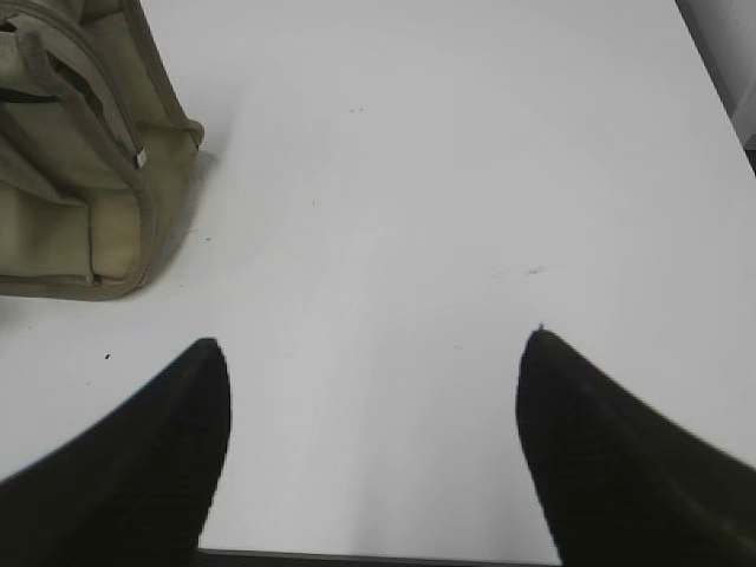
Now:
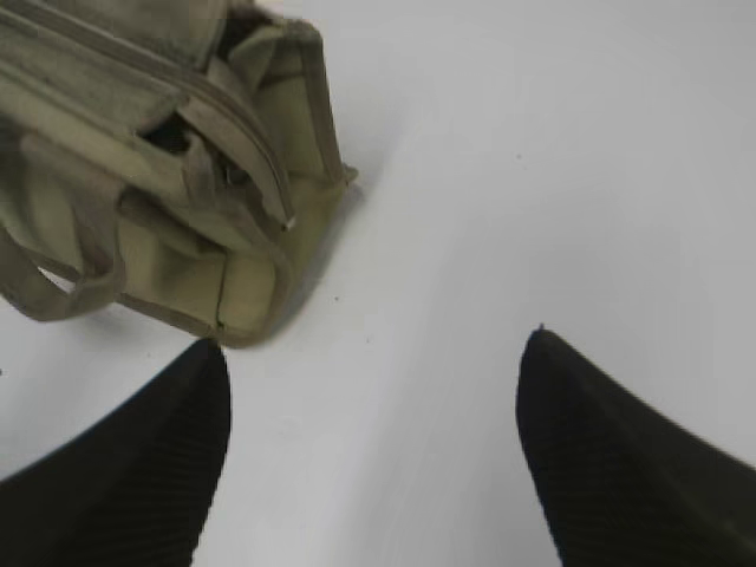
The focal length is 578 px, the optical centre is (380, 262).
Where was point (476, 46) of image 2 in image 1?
[291, 39]
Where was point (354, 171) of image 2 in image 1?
[199, 125]
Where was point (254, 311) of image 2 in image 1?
[126, 253]
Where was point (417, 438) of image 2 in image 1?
[305, 327]
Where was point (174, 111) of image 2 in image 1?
[4, 20]
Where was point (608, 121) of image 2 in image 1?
[411, 69]
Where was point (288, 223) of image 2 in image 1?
[139, 156]
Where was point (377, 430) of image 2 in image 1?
[267, 330]
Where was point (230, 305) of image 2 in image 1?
[102, 253]
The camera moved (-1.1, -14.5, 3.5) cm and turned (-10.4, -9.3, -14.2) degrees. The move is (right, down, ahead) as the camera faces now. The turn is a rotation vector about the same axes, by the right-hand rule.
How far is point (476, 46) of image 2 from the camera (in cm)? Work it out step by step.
Match in image 1: (291, 39)
Lens distortion: small
Without the rotation = (291, 39) rotated by (10.4, 9.3, 14.2) degrees = (457, -95)
Disparity in y = -95 - 46 = -141 px
Pixels from centre = -95 - 262 = -357 px
Depth = (focal length * move down - pixels from centre * move ahead) / disparity = (578 * (-14.5) - (-357) * 3.5) / (-141) = (-8381 - (-1249.5)) / (-141) = -7131.5 / (-141) = 50.6 cm
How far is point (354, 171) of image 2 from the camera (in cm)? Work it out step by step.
Match in image 1: (199, 125)
Lens distortion: small
Without the rotation = (199, 125) rotated by (10.4, 9.3, 14.2) degrees = (342, -16)
Disparity in y = -16 - 171 = -187 px
Pixels from centre = -16 - 262 = -278 px
Depth = (focal length * move down - pixels from centre * move ahead) / disparity = (578 * (-14.5) - (-278) * 3.5) / (-187) = (-8381 - (-973)) / (-187) = -7408 / (-187) = 39.6 cm
